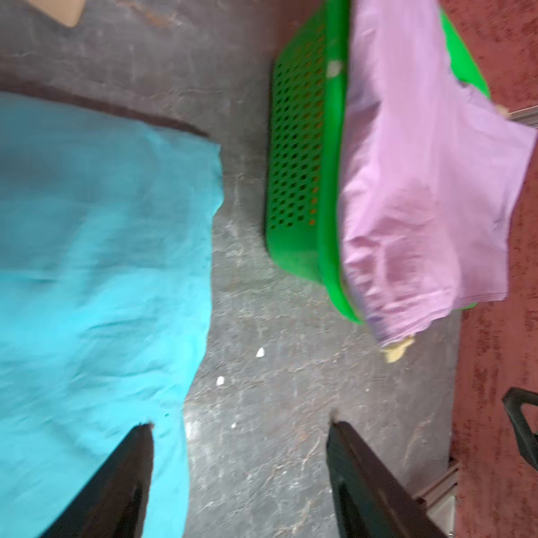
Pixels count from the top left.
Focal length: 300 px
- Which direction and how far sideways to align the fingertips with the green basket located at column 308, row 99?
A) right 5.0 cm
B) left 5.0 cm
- A
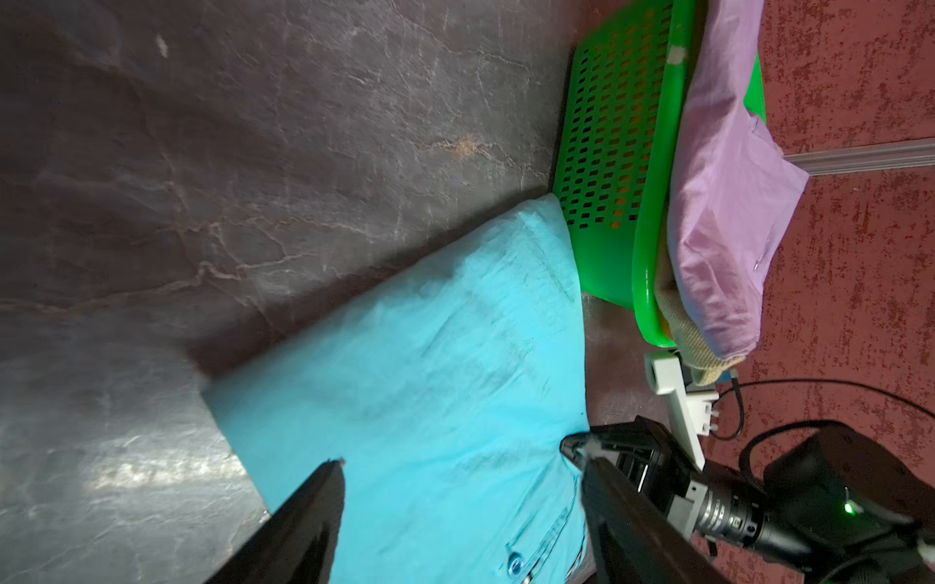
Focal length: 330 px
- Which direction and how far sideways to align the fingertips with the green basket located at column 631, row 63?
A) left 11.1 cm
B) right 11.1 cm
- B
